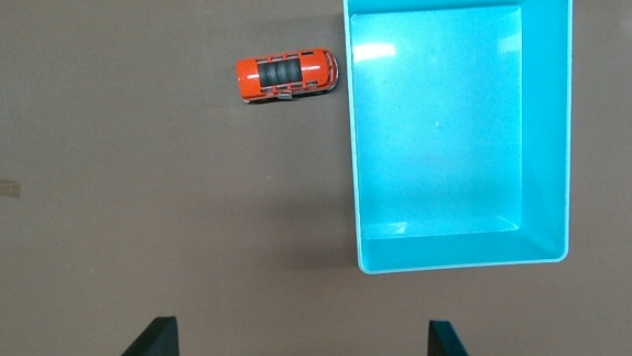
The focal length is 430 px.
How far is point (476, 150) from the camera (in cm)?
55.9
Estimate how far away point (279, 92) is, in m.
0.51
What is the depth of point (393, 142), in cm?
55.8
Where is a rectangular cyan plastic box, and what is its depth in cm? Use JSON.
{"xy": [458, 58], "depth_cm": 54.2}
